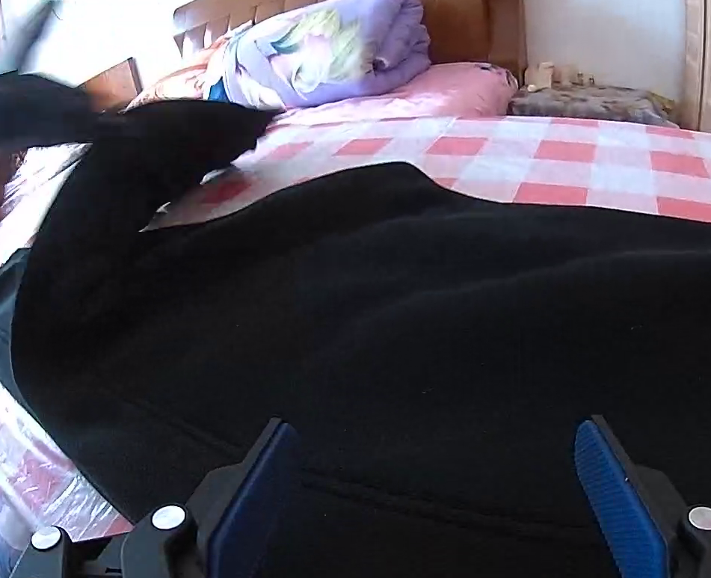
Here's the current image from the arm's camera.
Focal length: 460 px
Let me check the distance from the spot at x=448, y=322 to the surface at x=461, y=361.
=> around 2.5 centimetres
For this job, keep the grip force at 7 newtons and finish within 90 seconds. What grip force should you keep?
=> I should keep the grip force at 7 newtons.
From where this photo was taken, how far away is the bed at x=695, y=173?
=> around 33.1 centimetres
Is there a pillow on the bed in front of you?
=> Yes, there is.
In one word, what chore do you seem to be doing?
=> Folding
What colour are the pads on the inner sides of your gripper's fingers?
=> Dark blue
